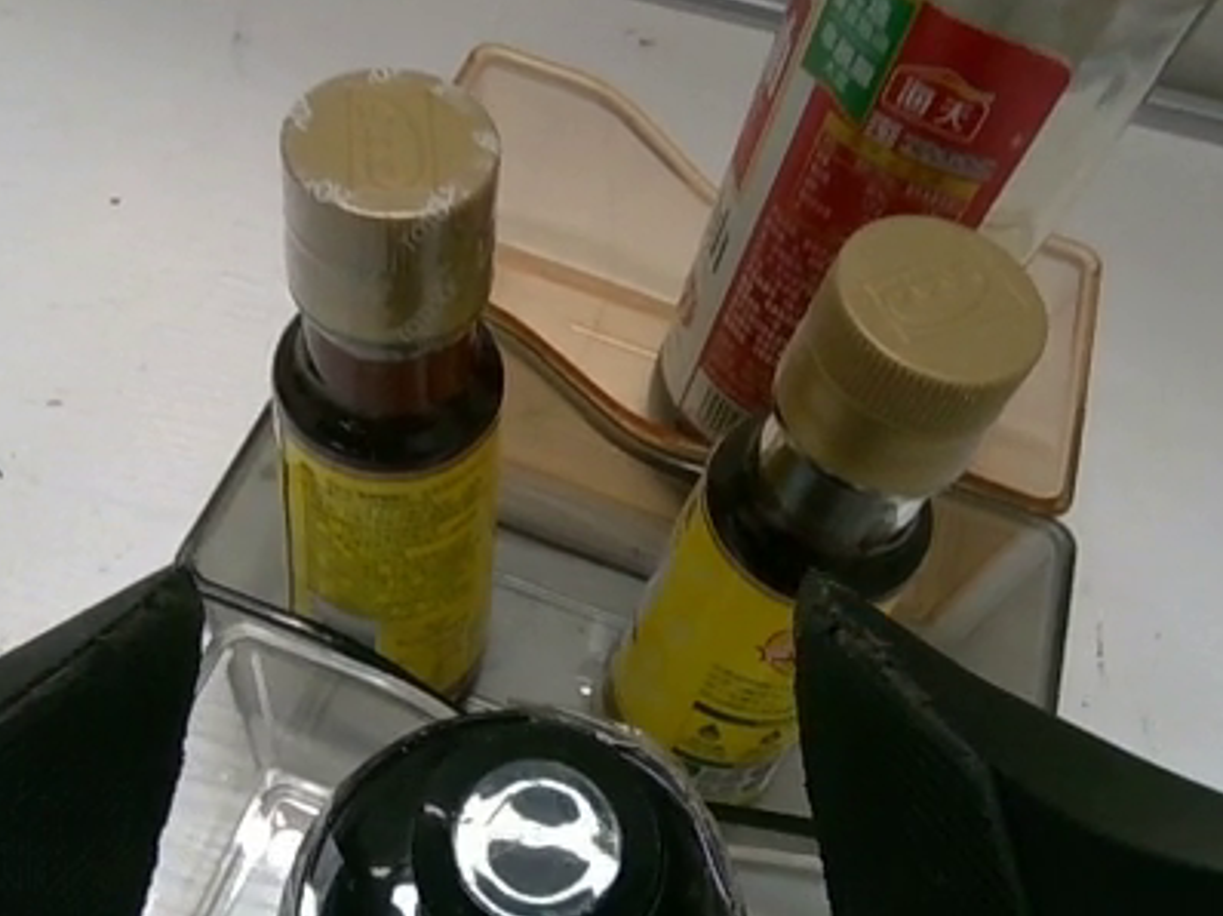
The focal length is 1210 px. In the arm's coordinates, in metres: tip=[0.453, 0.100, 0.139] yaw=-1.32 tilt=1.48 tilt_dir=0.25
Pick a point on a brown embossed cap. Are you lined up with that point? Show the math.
Brown embossed cap: at (388, 149)
Where the gripper would land if lowered vertically: (445, 879)
Gap right in the picture ≈ -0.017 m
Gap up in the picture ≈ 0.048 m
Picture right, in the arm's axes = (cos(yaw), sin(yaw)) = (cos(-1.32), sin(-1.32)) = (0.248, -0.969)
Picture up, in the arm's axes = (-sin(yaw), cos(yaw)) = (0.969, 0.248)
Move = gap right × picture right + gap up × picture up = -0.017 × (0.248, -0.969) + 0.048 × (0.969, 0.248) = (0.042, 0.028) m
New position = tip + move = (0.453, 0.100) + (0.042, 0.028) = (0.495, 0.128) m
Distance to move = √(0.042² + 0.028²) = 0.050 m
Lined up (within 0.02 m)? 0.050 ≥ 0.02, so no
